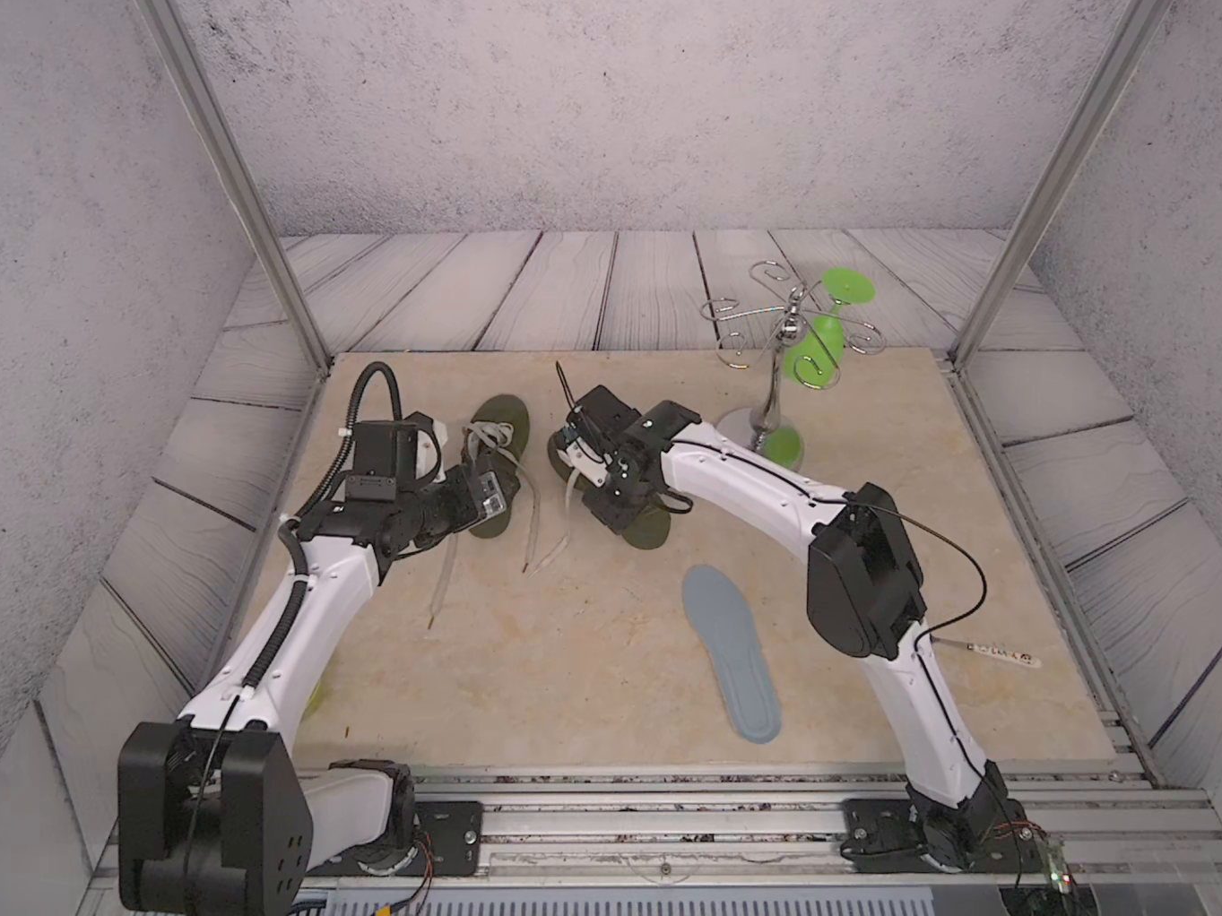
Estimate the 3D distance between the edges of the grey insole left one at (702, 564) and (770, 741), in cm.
23.8
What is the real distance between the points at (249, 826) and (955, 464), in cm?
104.3
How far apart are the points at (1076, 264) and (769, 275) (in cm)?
45.1
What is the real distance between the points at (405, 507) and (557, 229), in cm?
56.7
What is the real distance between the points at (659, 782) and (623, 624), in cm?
19.2
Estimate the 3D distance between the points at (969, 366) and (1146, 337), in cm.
40.8
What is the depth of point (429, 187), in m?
1.022
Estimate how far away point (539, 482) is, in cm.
105.7
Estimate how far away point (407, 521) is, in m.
0.637
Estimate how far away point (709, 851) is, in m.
0.742
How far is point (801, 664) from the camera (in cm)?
87.9
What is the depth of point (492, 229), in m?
1.080
